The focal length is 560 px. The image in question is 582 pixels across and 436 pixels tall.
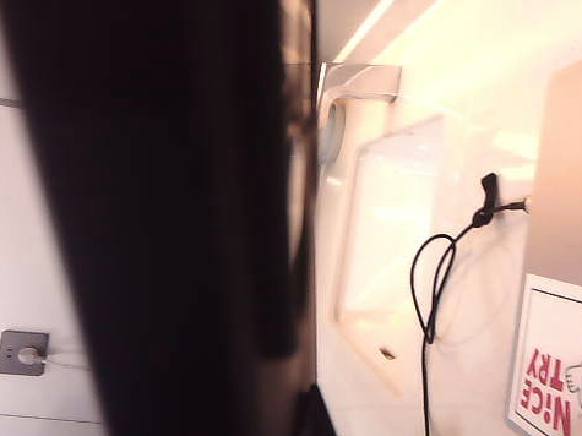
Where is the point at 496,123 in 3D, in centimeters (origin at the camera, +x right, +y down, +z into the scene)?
(17.5, -8.1, 46.1)

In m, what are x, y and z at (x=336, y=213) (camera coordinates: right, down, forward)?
(0.088, -0.008, 1.075)

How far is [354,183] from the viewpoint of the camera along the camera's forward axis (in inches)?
37.67

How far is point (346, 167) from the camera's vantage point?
104.7 centimetres

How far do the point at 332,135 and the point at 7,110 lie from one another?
63.9cm

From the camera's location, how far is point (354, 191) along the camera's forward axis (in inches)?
37.32

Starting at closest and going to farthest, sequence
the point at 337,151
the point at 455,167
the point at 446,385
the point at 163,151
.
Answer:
the point at 163,151
the point at 446,385
the point at 455,167
the point at 337,151

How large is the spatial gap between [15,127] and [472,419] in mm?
1030

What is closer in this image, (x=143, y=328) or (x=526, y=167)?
(x=143, y=328)

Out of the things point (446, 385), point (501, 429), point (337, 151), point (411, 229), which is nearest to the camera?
point (501, 429)

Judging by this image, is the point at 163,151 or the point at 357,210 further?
the point at 357,210

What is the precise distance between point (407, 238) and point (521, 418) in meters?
0.329

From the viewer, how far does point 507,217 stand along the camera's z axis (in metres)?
0.420

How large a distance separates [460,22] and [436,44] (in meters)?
0.063

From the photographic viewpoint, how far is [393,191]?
723 mm

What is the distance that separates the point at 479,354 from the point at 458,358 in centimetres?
3.7

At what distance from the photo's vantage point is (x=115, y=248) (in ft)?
0.185

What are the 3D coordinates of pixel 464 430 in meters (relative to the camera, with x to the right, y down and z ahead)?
(0.138, 0.169, 0.443)

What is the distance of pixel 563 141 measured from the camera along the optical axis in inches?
12.92

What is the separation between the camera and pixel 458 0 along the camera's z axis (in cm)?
59.1

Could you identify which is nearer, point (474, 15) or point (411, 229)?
point (474, 15)

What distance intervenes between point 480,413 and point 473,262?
4.69 inches

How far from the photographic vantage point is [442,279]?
52.1 cm
